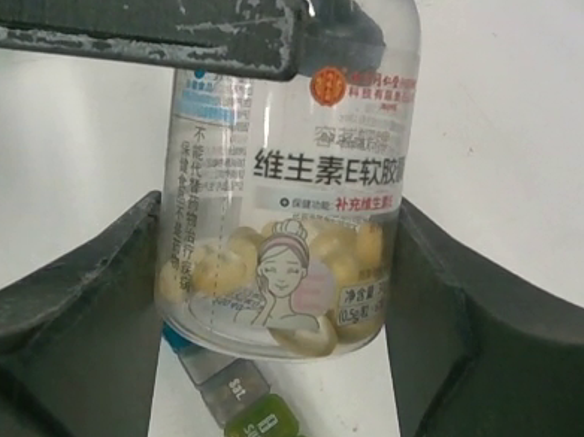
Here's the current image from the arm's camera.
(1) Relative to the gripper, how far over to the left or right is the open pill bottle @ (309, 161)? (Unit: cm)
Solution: 0.7 cm to the right
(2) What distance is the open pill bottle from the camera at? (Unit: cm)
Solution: 10.5 cm
